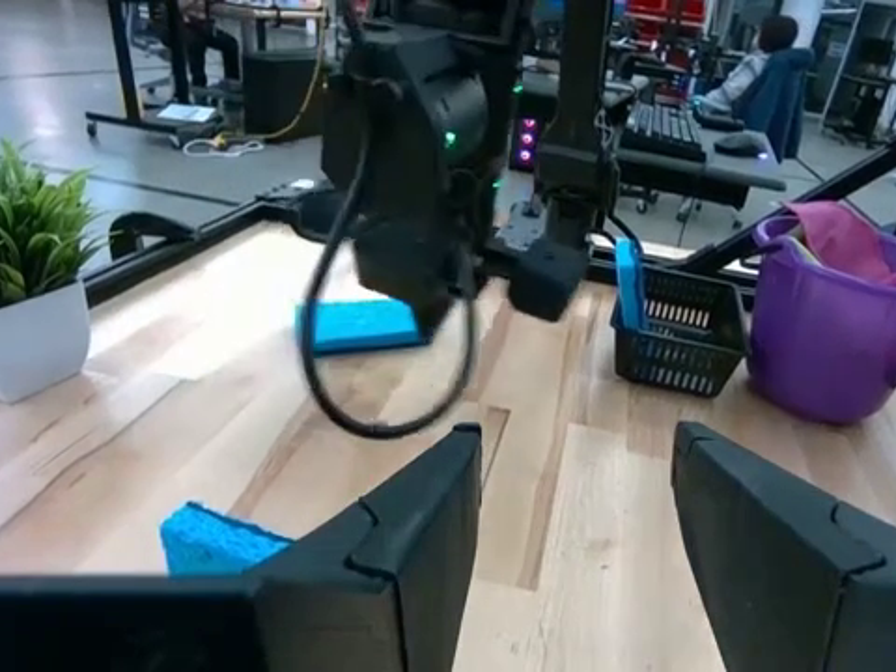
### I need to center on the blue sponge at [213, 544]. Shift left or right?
left

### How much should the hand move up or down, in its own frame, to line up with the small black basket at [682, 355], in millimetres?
down: 122 millimetres

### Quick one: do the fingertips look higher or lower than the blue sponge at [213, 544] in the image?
higher

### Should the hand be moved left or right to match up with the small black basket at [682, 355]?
right

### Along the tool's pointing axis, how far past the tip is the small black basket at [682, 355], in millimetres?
about 358 millimetres

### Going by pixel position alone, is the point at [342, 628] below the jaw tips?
yes

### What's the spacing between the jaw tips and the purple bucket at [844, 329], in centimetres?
about 39.6 centimetres

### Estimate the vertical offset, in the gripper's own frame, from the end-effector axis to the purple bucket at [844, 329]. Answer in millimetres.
down: 86 millimetres

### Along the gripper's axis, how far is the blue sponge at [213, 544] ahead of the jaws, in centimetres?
about 9.9 centimetres

